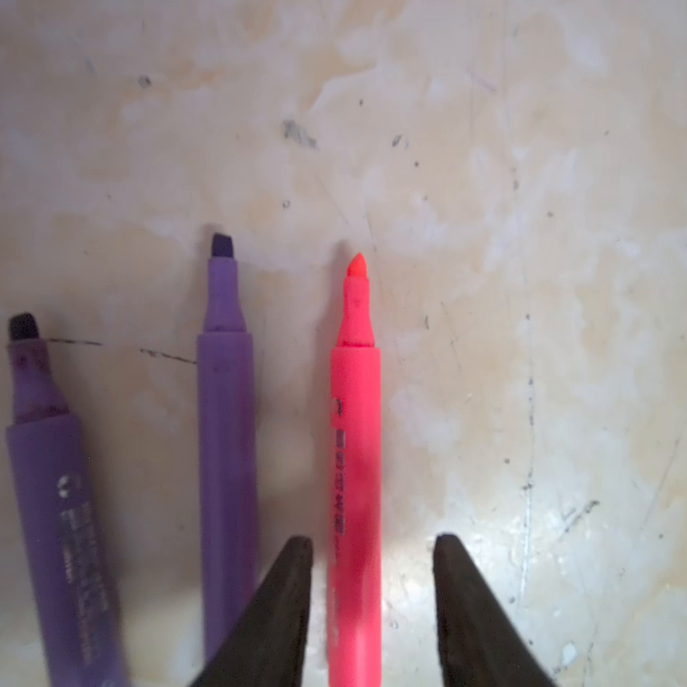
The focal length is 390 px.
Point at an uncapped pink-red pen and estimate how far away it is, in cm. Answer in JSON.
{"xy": [353, 446], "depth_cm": 10.9}
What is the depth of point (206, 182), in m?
0.12
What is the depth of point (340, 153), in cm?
12.3
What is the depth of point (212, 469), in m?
0.10
